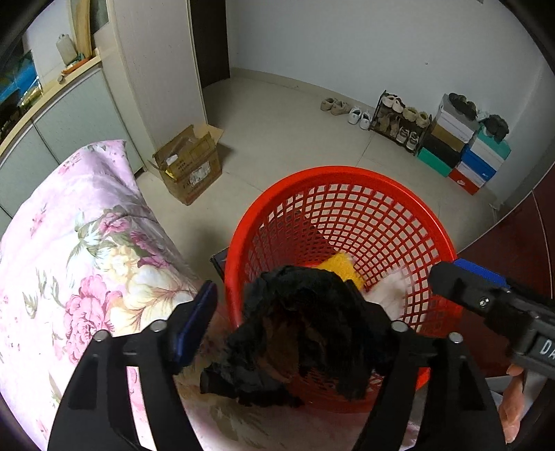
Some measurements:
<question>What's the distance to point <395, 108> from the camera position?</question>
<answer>43.3 in, roughly.</answer>
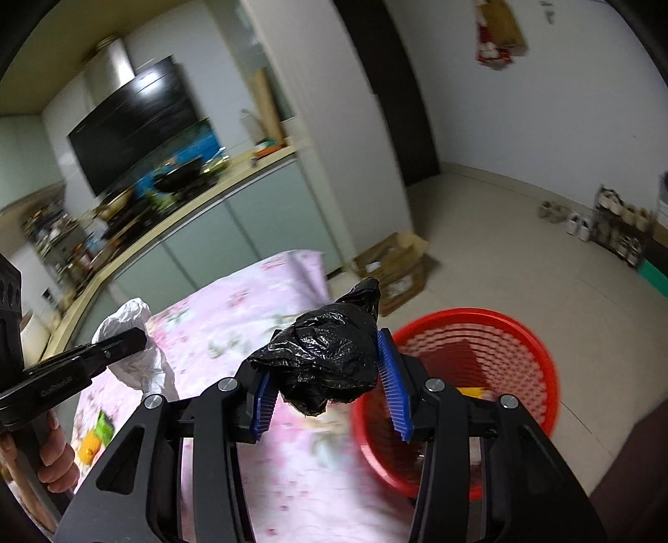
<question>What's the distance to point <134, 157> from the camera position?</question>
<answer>42.4 in, roughly.</answer>
